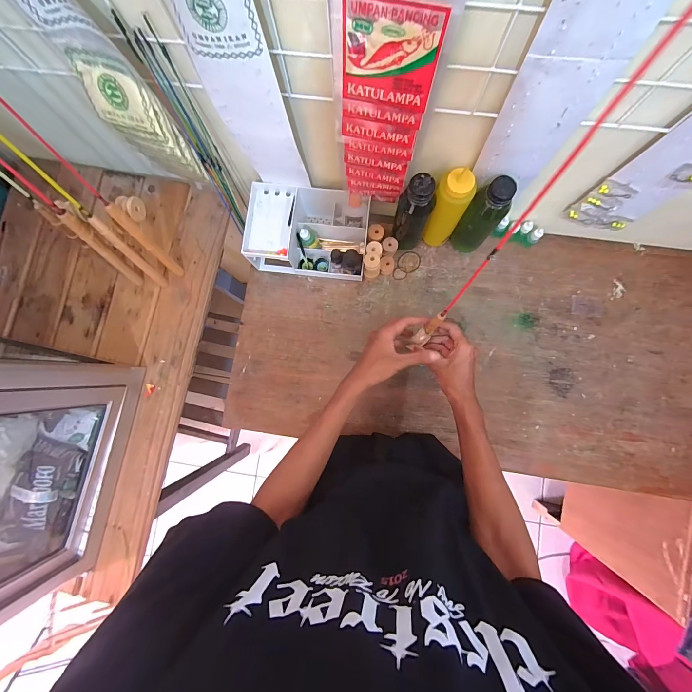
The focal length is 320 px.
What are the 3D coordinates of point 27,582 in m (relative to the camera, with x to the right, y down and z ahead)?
(-0.455, 0.337, 0.456)

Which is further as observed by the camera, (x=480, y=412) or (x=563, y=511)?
(x=563, y=511)

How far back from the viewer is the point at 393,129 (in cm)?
41.7

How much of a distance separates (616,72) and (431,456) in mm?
535

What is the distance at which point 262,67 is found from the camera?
0.348 m

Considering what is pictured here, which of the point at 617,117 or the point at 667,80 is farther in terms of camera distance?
the point at 617,117

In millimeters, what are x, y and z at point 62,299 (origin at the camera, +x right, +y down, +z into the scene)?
(-554, -91, 624)

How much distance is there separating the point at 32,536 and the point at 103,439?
0.558 ft

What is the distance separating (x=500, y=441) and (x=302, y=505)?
0.430 metres

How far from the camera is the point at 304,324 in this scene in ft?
2.218

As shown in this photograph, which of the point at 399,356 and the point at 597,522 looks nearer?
the point at 399,356

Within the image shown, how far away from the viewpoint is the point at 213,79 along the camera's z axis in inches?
14.61

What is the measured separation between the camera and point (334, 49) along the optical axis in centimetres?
33.8

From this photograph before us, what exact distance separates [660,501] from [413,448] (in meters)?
0.707

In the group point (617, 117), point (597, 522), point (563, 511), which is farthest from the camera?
point (563, 511)

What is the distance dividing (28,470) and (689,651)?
1.150m

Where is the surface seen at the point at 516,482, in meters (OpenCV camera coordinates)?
(0.704, 0.562, 1.318)

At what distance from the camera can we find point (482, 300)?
2.153 feet

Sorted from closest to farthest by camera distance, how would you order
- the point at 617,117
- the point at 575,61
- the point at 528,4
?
the point at 528,4 → the point at 575,61 → the point at 617,117

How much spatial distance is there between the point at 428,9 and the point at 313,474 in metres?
0.517

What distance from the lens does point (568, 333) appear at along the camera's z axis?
25.54 inches

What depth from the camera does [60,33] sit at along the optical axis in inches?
14.52

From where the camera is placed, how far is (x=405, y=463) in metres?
0.474
